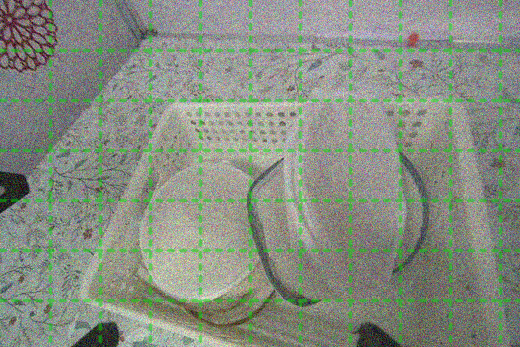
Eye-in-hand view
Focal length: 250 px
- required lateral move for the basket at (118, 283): left
